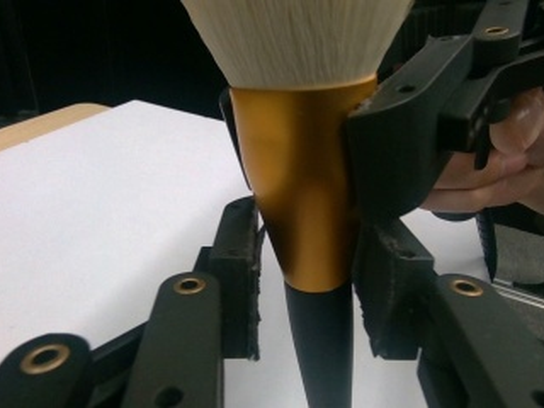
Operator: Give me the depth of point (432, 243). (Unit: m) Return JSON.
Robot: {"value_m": 0.346}
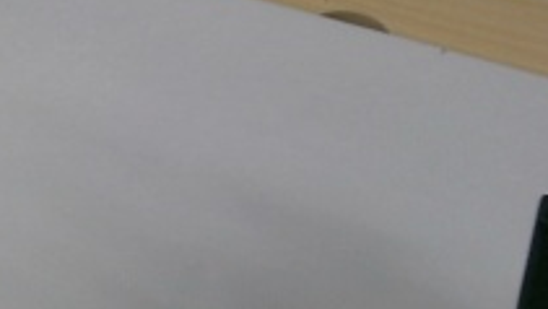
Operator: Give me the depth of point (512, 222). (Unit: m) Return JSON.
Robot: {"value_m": 0.237}
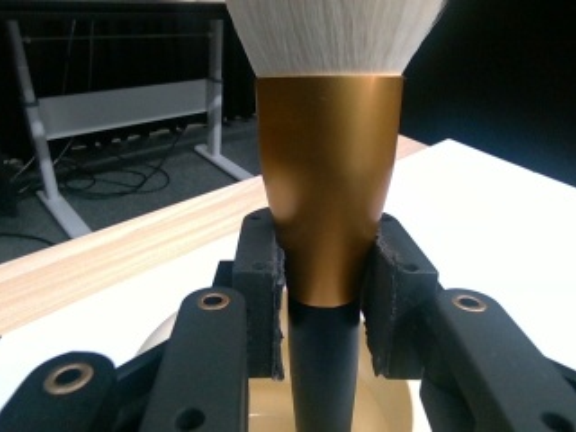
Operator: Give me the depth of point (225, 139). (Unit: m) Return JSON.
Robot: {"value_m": 2.211}
